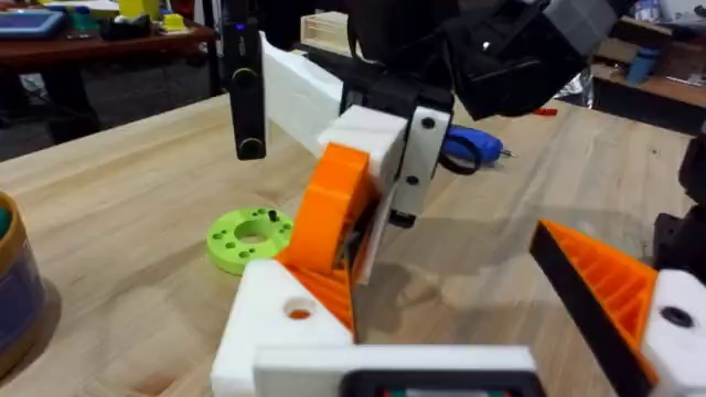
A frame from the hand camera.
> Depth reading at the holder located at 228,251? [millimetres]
About 373 millimeters
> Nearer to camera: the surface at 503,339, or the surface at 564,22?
The surface at 564,22
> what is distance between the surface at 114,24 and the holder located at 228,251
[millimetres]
About 1262 millimeters
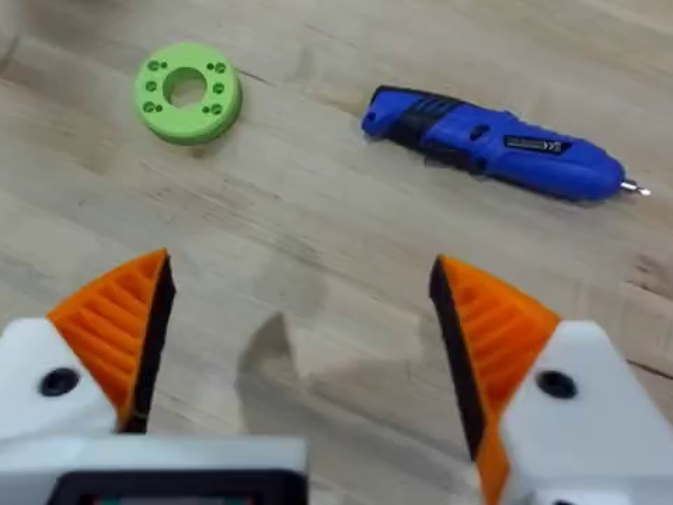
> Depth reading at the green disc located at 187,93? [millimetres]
About 438 millimeters
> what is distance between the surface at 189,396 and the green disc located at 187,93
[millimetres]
About 256 millimeters
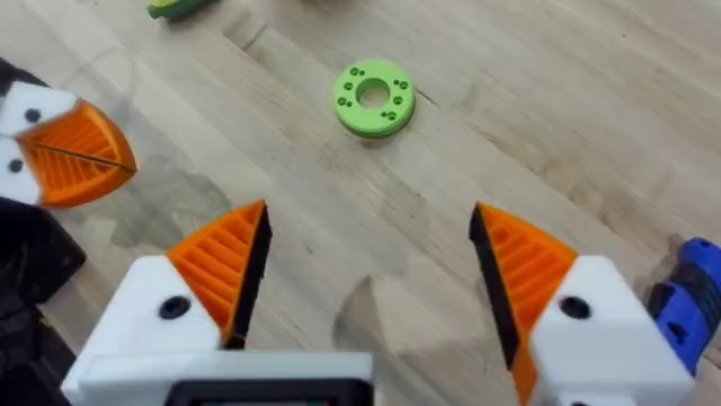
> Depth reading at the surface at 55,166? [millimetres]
About 287 millimeters
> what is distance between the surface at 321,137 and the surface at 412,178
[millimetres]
About 112 millimeters
